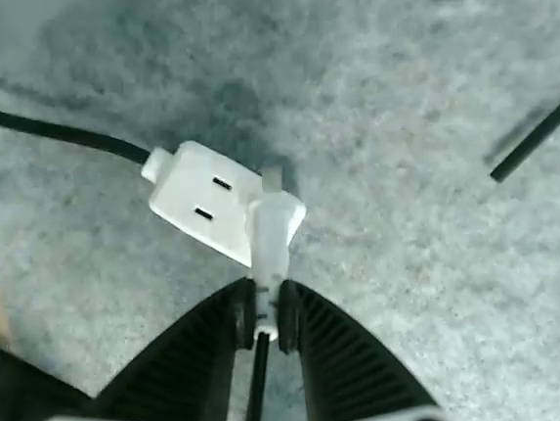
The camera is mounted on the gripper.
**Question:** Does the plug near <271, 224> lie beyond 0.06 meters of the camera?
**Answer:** yes

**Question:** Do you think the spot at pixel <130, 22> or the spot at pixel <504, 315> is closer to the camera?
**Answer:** spot at pixel <130, 22>

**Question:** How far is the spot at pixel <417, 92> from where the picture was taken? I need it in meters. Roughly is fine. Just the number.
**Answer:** 0.15

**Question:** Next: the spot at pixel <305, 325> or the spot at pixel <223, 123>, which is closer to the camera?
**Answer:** spot at pixel <305, 325>

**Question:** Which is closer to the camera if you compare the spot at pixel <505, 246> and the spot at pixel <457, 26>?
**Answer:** spot at pixel <457, 26>

